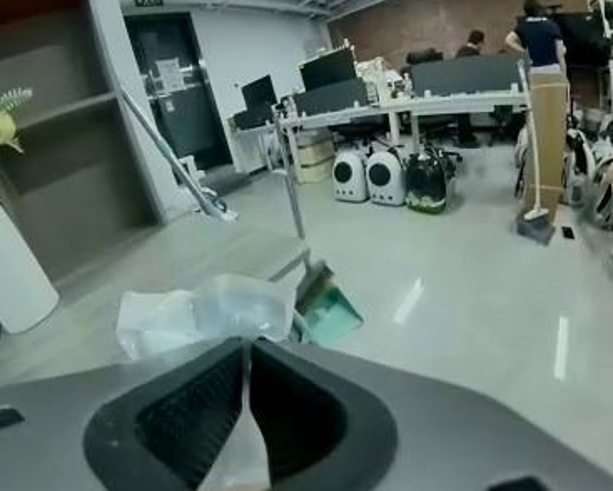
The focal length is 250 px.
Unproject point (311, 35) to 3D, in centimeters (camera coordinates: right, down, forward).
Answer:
(32.0, -418.1, 421.1)

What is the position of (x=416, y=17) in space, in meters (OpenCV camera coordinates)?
(2.117, -3.715, 3.332)

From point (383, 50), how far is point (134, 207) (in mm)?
5274

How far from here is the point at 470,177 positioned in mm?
2226

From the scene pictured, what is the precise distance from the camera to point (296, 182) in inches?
123.72

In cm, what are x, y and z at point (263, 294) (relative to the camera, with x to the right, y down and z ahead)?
(-1.8, 2.2, 11.0)

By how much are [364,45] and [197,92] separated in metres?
3.369

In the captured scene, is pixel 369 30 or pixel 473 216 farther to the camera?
pixel 369 30

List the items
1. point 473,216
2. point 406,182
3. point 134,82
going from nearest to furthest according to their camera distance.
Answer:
point 134,82
point 473,216
point 406,182

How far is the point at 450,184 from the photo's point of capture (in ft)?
5.738

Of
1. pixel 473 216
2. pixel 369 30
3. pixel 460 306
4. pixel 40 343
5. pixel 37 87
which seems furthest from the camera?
pixel 369 30

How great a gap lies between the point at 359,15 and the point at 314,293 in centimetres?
536.1

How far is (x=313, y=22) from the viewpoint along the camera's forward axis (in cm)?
415.4

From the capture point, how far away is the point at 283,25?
3.711m

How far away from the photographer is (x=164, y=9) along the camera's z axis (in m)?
2.260

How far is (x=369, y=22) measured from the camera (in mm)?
3803

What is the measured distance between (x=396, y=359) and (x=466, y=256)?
0.763 m

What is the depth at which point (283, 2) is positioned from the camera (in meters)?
3.246

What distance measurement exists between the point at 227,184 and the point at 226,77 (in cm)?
172.3

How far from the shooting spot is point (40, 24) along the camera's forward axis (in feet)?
0.704

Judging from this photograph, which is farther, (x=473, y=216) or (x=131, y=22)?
(x=131, y=22)

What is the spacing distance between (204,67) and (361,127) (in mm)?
2423

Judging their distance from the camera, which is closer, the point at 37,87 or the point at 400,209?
the point at 37,87
